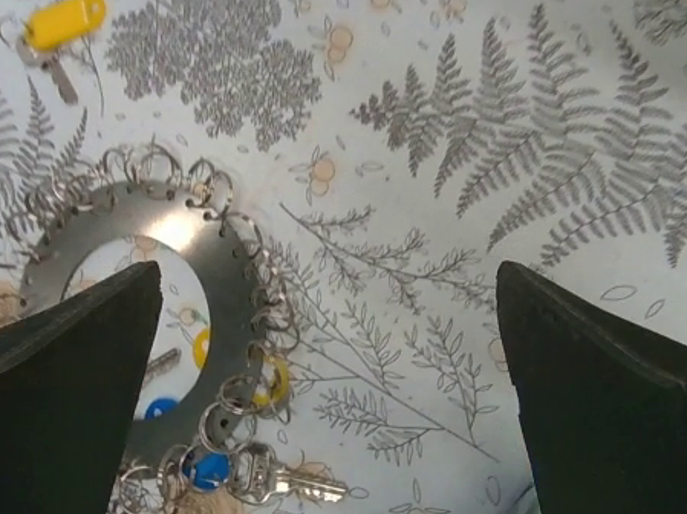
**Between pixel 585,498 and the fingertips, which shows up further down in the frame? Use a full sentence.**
In the frame, pixel 585,498 appears further down.

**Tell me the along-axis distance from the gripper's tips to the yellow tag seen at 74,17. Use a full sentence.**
Looking down the gripper's axis, the fingertips are behind the yellow tag seen at 74,17 by 0.192 m.

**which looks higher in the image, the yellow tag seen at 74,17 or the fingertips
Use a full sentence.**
The yellow tag seen at 74,17 is higher in the image.

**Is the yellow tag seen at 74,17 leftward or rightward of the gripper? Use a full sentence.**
Compared with the jaws, the yellow tag seen at 74,17 is off to the left.

